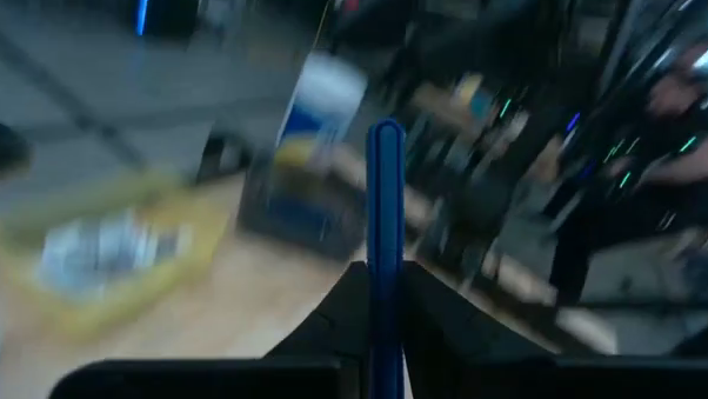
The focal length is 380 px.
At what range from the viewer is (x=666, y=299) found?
53.9 cm

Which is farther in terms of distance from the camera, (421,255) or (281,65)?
(281,65)

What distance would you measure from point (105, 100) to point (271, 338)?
2373 millimetres

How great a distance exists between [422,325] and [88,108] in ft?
8.357

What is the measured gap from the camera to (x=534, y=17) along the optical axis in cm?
20.3

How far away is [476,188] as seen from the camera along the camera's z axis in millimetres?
612

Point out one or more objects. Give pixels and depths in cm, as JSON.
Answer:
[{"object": "blue razor", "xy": [383, 228], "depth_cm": 9.4}]

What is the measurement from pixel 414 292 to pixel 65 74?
9.504 feet

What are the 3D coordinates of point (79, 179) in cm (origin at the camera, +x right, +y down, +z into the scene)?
(-119.9, -8.7, 164.3)

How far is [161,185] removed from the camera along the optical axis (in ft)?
1.535

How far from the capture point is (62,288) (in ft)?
1.015

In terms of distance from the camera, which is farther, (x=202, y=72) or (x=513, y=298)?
(x=202, y=72)

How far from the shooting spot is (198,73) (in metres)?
3.054

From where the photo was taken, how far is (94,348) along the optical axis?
32.9 cm

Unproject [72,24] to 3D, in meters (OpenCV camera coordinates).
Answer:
(-2.117, -1.317, 2.846)

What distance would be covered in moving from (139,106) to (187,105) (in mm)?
319

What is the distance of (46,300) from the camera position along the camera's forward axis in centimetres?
32.7

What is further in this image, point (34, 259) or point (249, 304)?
point (249, 304)
